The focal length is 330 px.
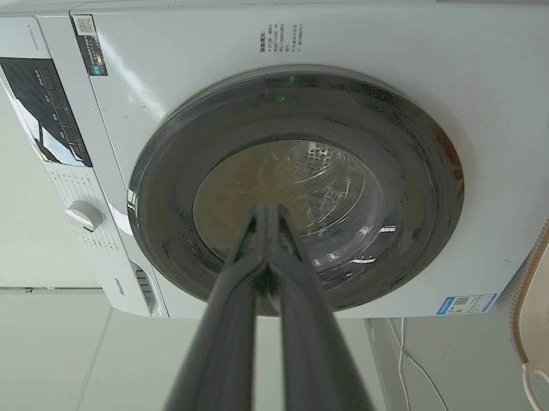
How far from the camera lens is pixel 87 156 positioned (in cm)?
44.9

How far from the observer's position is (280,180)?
54.8 cm

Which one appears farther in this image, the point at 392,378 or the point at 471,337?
the point at 392,378

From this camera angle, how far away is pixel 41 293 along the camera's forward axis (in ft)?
5.170

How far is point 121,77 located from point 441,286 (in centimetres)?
67.0

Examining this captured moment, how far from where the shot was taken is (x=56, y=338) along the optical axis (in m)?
1.404

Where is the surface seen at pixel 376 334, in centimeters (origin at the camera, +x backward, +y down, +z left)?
(-150.6, 58.1, -45.6)

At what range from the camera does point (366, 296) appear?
2.054ft

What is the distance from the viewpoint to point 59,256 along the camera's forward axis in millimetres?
1440

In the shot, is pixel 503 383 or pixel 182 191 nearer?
pixel 182 191

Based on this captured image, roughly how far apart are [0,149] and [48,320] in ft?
2.744

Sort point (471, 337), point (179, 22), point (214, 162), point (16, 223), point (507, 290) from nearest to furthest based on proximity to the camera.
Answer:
1. point (179, 22)
2. point (214, 162)
3. point (507, 290)
4. point (471, 337)
5. point (16, 223)

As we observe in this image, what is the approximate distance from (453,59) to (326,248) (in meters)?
0.375

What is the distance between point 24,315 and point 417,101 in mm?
1853

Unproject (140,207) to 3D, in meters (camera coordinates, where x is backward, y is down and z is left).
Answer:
(-0.455, 0.003, 0.191)

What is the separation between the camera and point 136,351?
1.354m

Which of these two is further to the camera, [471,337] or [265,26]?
[471,337]

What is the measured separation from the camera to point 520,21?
35.9 centimetres

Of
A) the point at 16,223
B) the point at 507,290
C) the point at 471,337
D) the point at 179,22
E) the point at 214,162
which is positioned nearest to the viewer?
the point at 179,22

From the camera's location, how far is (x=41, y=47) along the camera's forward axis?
13.89 inches

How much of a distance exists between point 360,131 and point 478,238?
1.131 ft

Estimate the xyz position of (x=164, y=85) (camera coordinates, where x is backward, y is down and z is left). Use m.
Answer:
(-0.384, -0.145, 0.134)

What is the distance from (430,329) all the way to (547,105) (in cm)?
86.4
